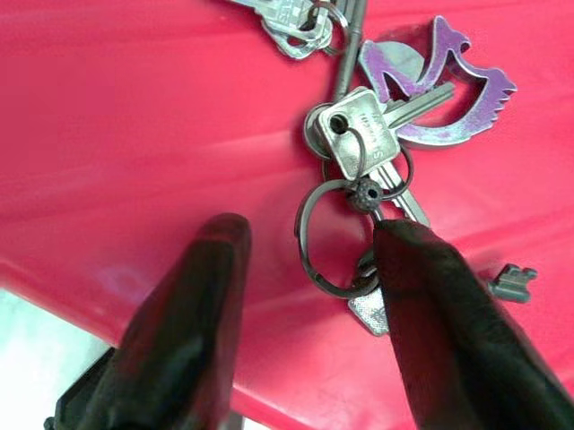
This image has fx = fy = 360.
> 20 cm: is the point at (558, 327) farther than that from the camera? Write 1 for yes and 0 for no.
0
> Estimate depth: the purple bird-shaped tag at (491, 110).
12.0 cm
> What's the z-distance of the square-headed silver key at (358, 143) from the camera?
10.4 cm
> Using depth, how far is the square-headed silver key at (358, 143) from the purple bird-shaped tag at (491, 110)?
5.3 cm
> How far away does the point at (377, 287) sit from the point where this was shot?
10.6 cm
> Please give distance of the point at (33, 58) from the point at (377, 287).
11.5 cm
